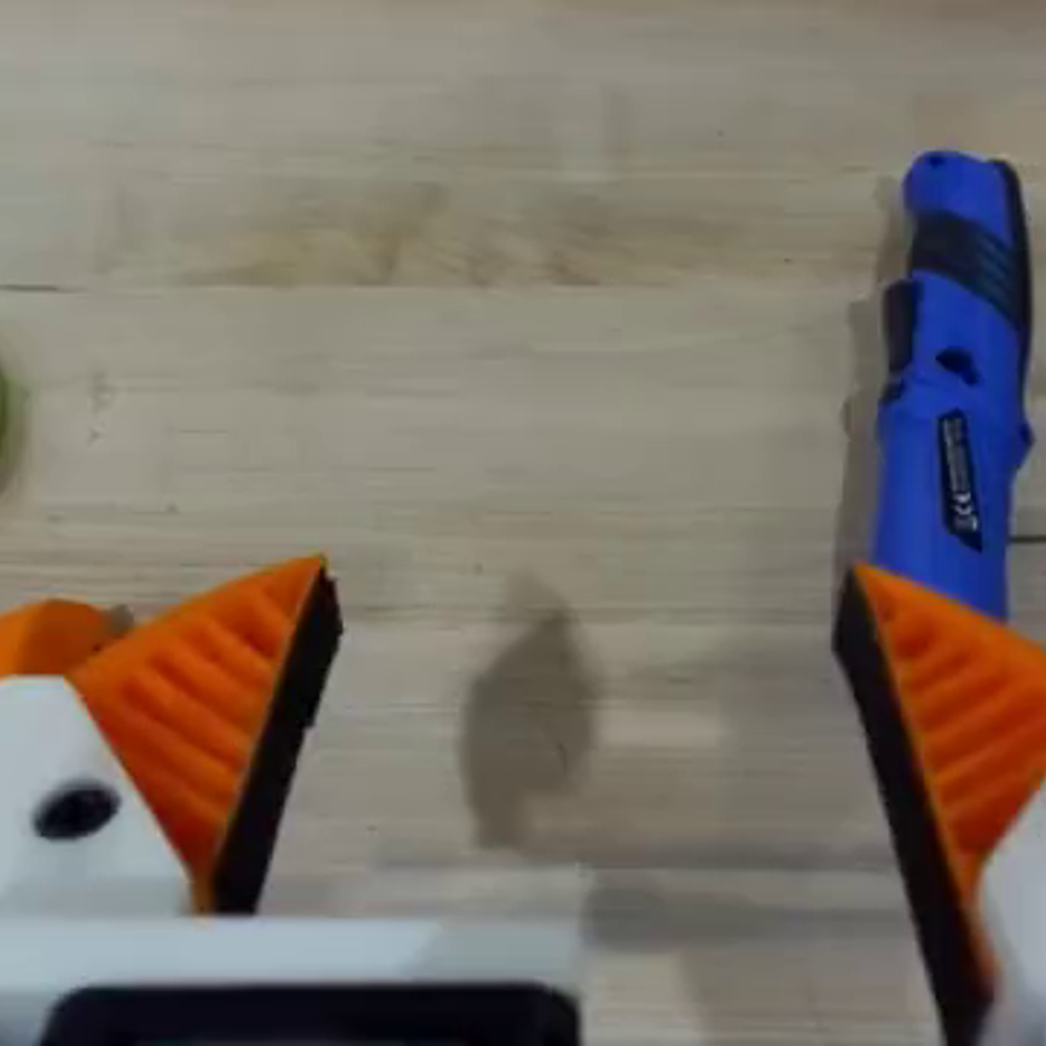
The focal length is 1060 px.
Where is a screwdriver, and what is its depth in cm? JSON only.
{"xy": [945, 379], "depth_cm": 38.3}
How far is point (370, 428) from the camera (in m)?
0.425
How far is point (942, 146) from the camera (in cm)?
44.2
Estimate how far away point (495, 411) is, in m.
0.425
